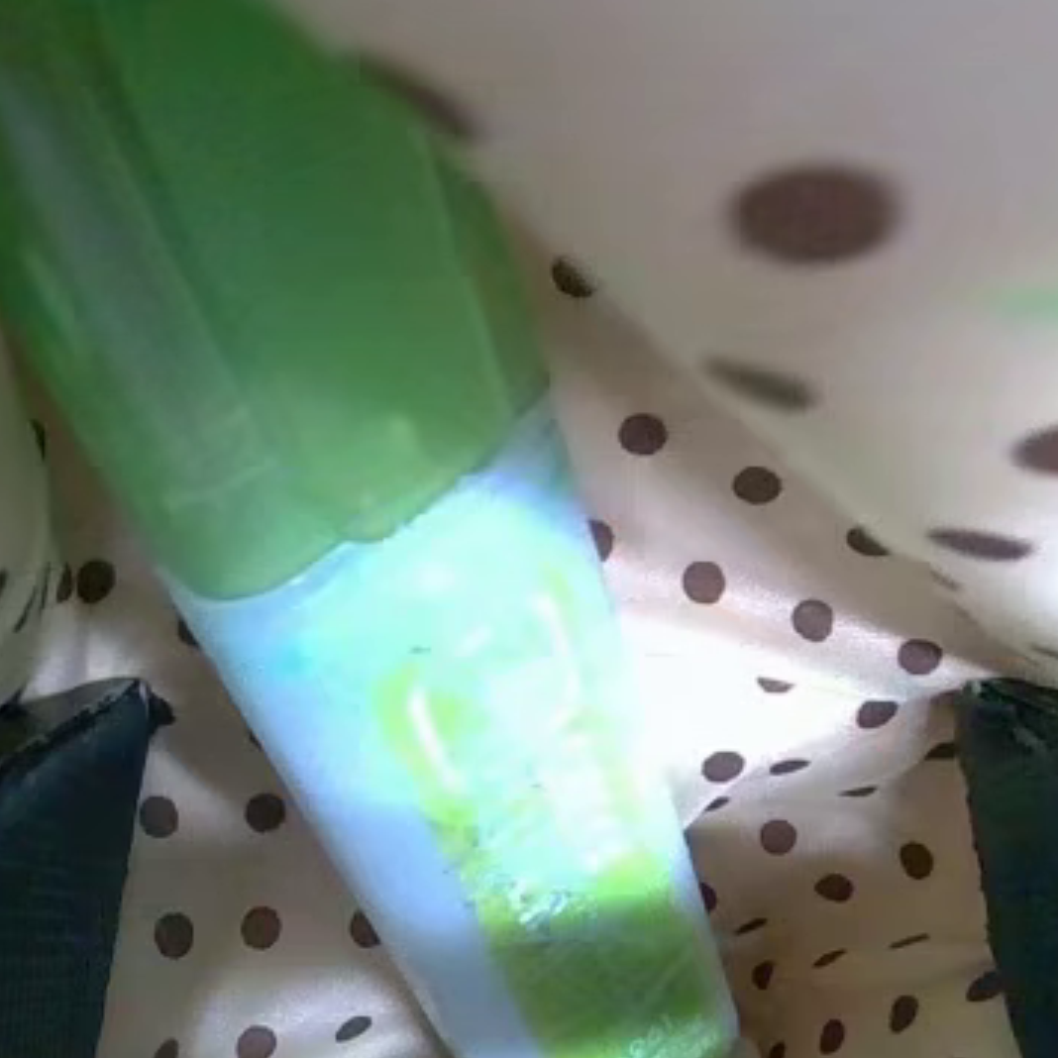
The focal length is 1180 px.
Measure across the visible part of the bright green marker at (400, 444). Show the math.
True size ≈ 2.6 cm
Edges: (167, 582), (543, 360)
Size in the image = √((543 − 167)² + (582 − 360)²) = 437 px
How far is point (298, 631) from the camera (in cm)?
7.2
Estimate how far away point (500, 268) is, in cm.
6.7
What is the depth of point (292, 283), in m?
0.062
